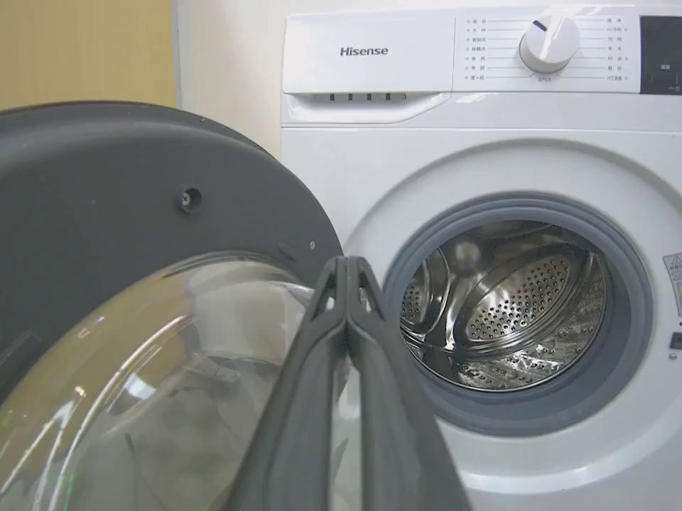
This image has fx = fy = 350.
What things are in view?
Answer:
A washing machine, its open door and gripper fingers.
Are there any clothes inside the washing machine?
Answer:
No, no clothes can be seen inside it.
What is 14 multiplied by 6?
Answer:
14 multiplied by 6 is 84.
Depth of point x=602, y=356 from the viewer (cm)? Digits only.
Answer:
44.2
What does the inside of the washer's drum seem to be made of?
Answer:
It seems to be made of shiny metal with small holes in it.
